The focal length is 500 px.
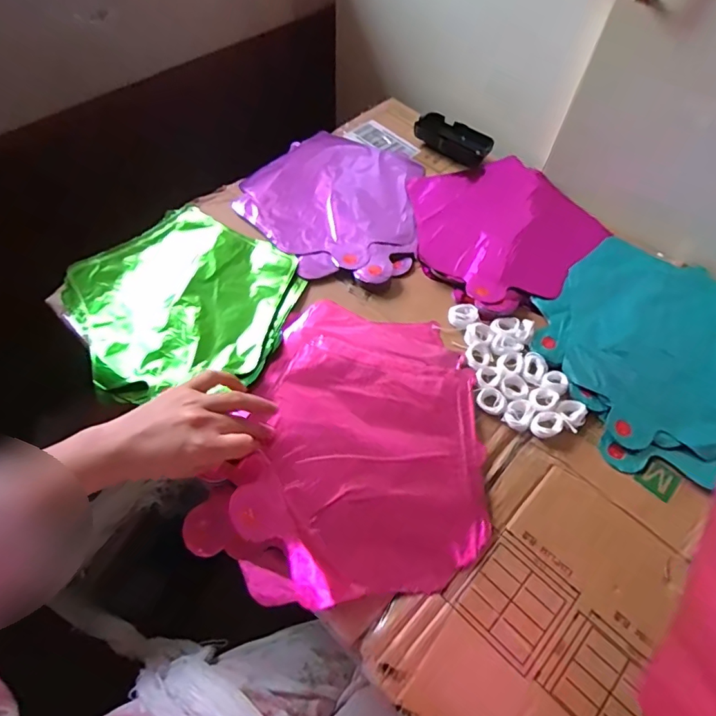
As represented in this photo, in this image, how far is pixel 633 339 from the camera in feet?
1.766

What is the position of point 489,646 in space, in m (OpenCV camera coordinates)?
(0.104, 0.227, 0.393)

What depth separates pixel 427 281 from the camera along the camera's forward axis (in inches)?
22.89

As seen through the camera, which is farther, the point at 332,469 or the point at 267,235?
the point at 267,235

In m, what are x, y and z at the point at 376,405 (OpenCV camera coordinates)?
(0.018, 0.046, 0.482)

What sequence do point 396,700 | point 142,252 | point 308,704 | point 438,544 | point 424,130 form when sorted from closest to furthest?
1. point 396,700
2. point 438,544
3. point 308,704
4. point 142,252
5. point 424,130

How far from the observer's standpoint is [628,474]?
0.467 meters

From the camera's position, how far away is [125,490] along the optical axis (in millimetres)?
919

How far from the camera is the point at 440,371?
1.653 ft

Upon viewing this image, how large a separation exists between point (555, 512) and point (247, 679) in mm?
368

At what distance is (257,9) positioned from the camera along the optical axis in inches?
40.32

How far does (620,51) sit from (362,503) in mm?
564

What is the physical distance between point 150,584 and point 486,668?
0.734 m

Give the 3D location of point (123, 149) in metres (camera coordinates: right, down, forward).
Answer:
(-0.442, -0.393, 0.927)

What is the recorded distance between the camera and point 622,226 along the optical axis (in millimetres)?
654

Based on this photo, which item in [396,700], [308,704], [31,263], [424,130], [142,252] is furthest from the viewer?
[31,263]

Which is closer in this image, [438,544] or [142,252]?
[438,544]

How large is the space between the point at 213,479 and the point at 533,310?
0.379m

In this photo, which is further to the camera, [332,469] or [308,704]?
[308,704]

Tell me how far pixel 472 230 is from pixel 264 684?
1.878 feet

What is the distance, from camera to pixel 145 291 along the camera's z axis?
0.556 metres

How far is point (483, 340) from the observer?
53.0 centimetres

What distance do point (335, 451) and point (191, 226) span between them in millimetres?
349
